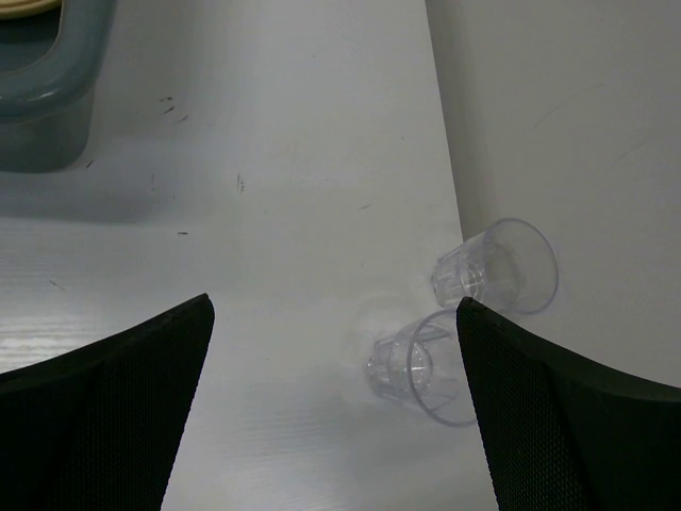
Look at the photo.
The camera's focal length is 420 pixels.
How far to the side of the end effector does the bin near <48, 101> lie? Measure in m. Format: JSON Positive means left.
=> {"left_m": 0.137}
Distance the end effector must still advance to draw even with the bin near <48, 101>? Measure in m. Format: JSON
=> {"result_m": 0.097}
